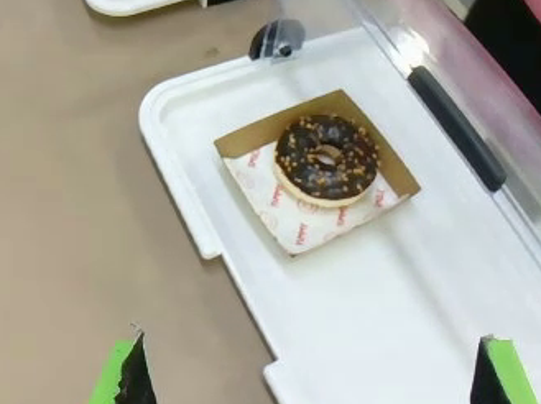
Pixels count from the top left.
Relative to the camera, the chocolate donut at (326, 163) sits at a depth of 52.2 cm.
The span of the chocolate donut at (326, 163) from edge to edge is 9.1 cm.
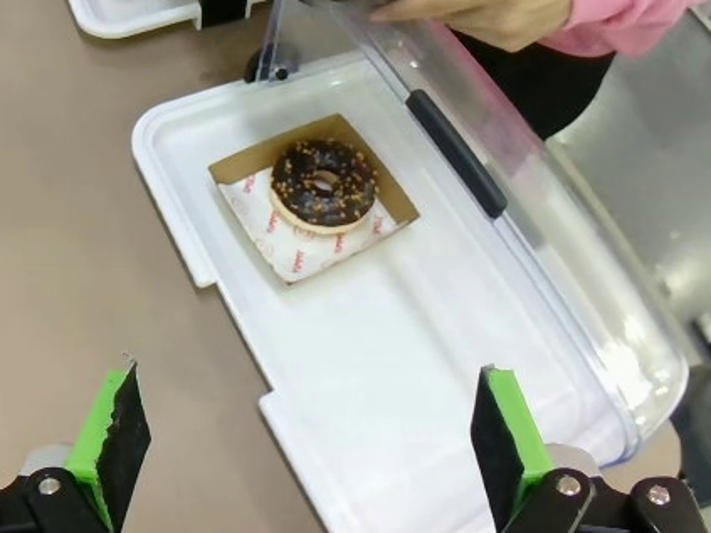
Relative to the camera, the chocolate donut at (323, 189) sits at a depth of 52.2 cm.
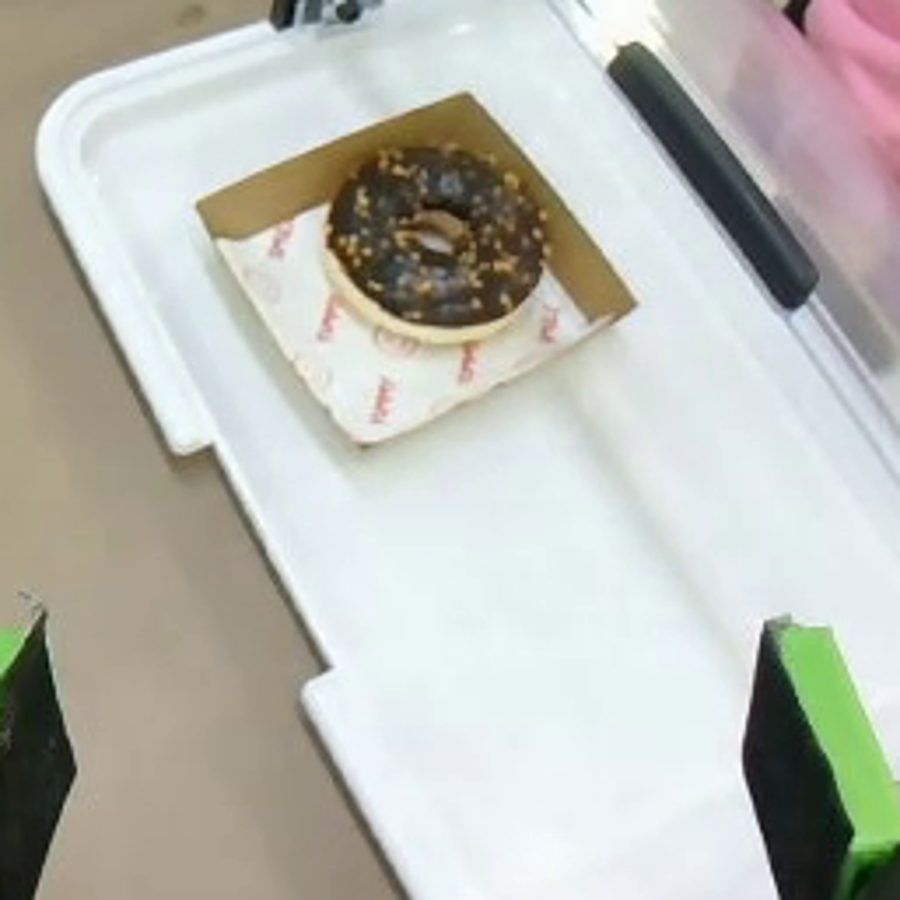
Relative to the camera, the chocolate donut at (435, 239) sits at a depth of 52.6 cm.
